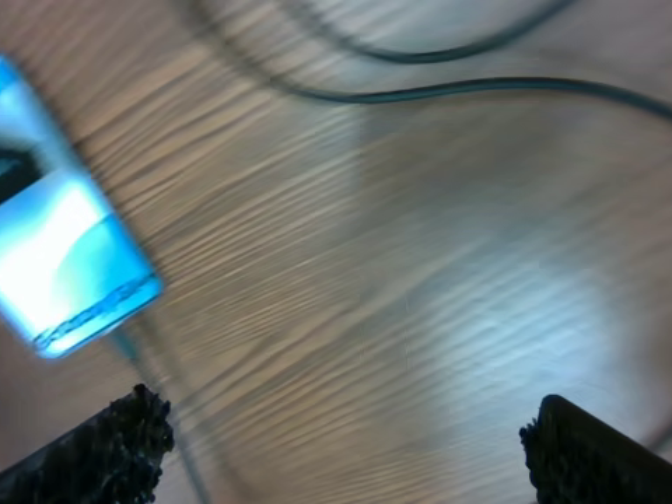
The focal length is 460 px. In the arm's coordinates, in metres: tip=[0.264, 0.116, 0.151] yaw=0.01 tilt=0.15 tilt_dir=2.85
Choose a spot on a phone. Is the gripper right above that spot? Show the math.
Phone: at (46, 254)
Going straight down, the gripper lands at: (402, 203)
Offset right in the image ≈ -0.205 m
Offset up in the image ≈ -0.034 m
Image right, in the arm's axes = (cos(yaw), sin(yaw)) = (cos(0.01), sin(0.01)) = (1.000, 0.010)
Image up, in the arm's axes = (-sin(yaw), cos(yaw)) = (-0.010, 1.000)
Move = offset right × image right + offset up × image up = -0.205 × (1.000, 0.010) + (-0.034) × (-0.010, 1.000) = (-0.205, -0.036) m
New position = tip + move = (0.264, 0.116) + (-0.205, -0.036) = (0.059, 0.080) m
Length of the move = √((-0.205)² + (-0.036)²) = 0.208 m
Lined up (within 0.02 m)? 0.208 ≥ 0.02, so no
